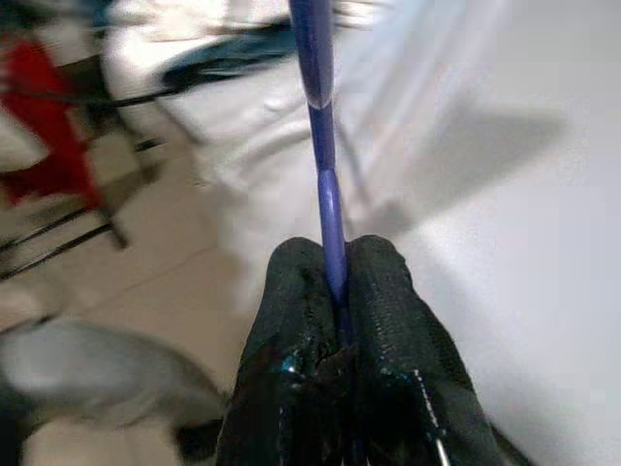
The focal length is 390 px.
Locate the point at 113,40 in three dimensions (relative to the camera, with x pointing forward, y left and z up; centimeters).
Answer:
(55.7, 28.2, 27.9)

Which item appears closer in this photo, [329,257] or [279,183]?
[329,257]

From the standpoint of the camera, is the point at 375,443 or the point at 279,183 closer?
the point at 375,443

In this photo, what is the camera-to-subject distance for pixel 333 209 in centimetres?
9.0

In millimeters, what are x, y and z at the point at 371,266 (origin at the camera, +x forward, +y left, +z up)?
(80, -12, -7)

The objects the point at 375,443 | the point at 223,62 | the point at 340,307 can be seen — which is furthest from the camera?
the point at 223,62

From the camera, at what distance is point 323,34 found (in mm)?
72

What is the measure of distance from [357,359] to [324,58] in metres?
0.06

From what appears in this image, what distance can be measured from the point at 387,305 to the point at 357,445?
0.02 meters

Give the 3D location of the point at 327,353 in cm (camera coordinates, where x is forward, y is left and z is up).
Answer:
(6.3, -0.3, -1.9)

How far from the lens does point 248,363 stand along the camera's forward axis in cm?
6.3

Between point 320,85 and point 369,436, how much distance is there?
0.07m

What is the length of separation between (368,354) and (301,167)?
0.33 metres

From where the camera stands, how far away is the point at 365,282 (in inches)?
3.01

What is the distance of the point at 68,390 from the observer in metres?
0.37

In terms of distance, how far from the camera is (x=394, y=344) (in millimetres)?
61

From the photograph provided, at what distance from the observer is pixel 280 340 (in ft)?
0.21

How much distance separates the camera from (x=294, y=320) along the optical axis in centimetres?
6.6

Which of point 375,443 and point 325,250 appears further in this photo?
point 325,250

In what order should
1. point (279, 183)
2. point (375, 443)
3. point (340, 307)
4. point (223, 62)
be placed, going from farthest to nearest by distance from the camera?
point (223, 62), point (279, 183), point (340, 307), point (375, 443)

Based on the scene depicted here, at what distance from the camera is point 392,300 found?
6.9 cm
